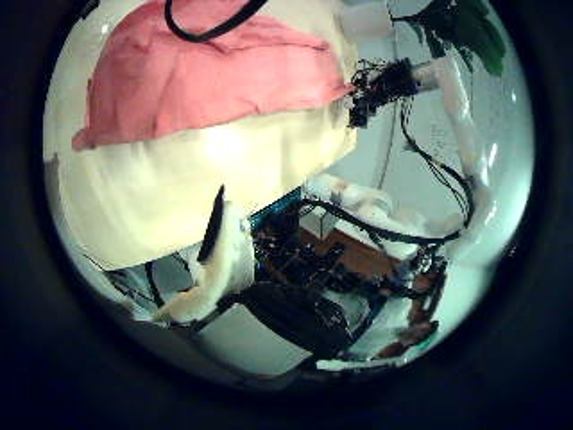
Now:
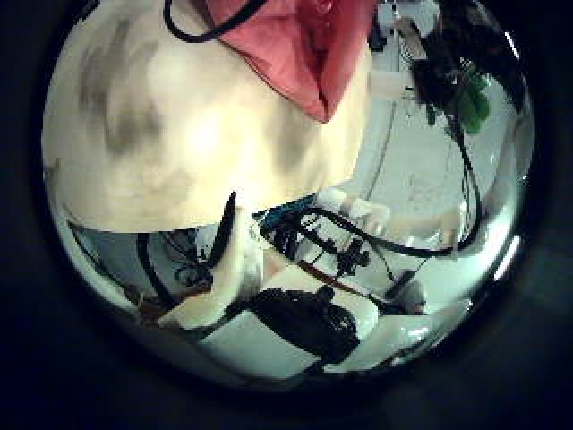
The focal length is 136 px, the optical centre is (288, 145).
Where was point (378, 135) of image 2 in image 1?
hidden
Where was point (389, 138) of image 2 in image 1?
hidden
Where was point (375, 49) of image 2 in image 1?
out of view
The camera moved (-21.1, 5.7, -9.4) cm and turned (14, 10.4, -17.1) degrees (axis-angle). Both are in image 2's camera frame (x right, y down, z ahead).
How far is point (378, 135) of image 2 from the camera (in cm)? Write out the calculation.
In image 1: hidden, so can't triangulate
Depth ~ 112.0 cm
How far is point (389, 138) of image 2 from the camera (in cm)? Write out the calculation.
In image 1: hidden, so can't triangulate
Depth ~ 106.1 cm
